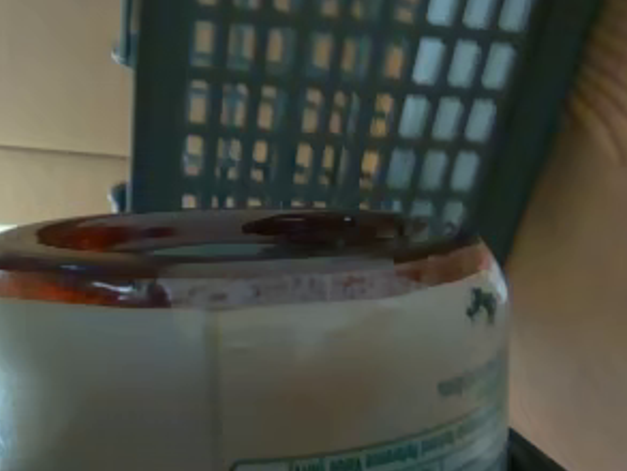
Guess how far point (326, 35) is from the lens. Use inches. I'd say 15.9 in.
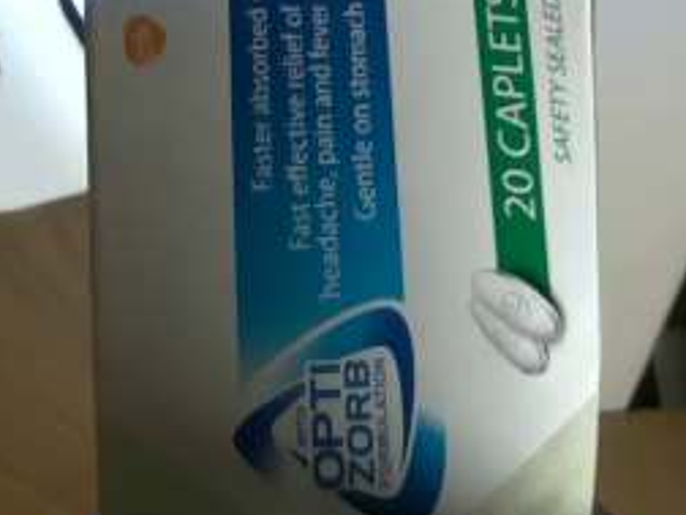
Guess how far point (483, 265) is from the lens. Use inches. I'd say 3.2 in.
